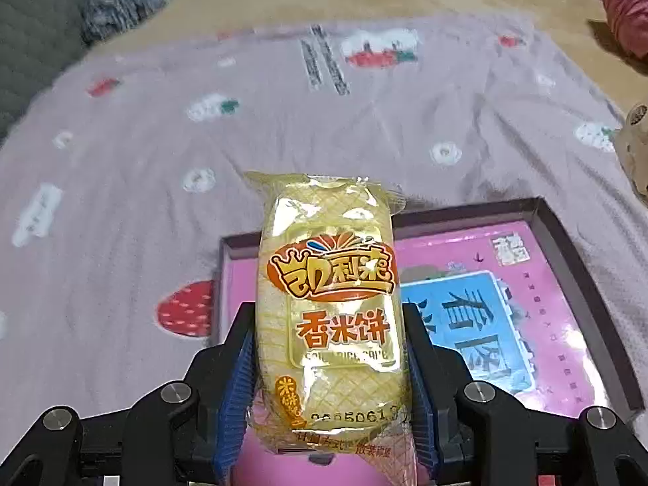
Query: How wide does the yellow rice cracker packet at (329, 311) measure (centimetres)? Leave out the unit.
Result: 3.8
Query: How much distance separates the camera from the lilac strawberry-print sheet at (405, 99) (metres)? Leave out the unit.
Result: 0.527
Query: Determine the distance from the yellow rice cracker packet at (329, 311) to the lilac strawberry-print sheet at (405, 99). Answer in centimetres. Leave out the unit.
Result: 46.8
